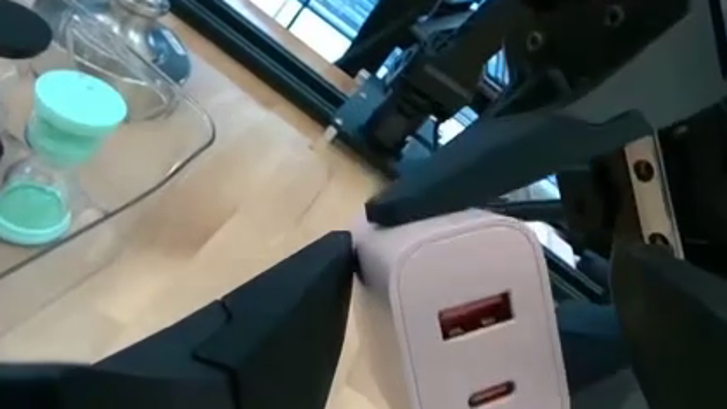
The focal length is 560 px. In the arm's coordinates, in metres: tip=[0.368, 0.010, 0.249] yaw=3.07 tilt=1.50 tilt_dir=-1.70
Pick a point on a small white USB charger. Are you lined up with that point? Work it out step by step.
Small white USB charger: pixel (466, 319)
Spot straight below the gripper: below the image
Offset right in the image ≈ -0.004 m
Offset up in the image ≈ -0.021 m, after correcting for the viewing angle (in raw pixels, the point is above the landing spot)
Image right, in the arm's axes = (cos(yaw), sin(yaw)) = (cos(3.07), sin(3.07)) = (-0.997, 0.072)
Image up, in the arm's axes = (-sin(yaw), cos(yaw)) = (-0.072, -0.997)
Move = offset right × image right + offset up × image up = -0.004 × (-0.997, 0.072) + (-0.021) × (-0.072, -0.997) = (0.005, 0.021) m
Target = tip + move = (0.368, 0.010) + (0.005, 0.021) = (0.373, 0.031) m
Distance to move = √(0.005² + 0.021²) = 0.022 m
Lined up (within 0.02 m)? 0.022 ≥ 0.02, so no
